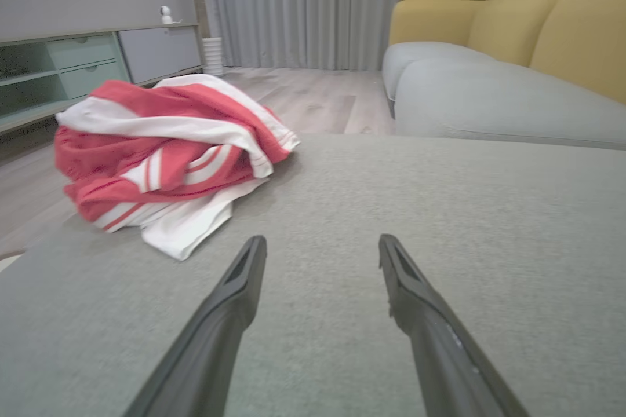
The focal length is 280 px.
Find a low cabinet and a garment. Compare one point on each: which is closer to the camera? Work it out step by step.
Low cabinet: at (38, 69), depth ≈ 137.1 cm
Garment: at (165, 151), depth ≈ 23.6 cm
Compare the depths: 23.6 < 137.1
Closer: garment
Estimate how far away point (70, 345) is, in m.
0.160
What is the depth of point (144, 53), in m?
1.898
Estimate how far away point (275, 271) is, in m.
0.193
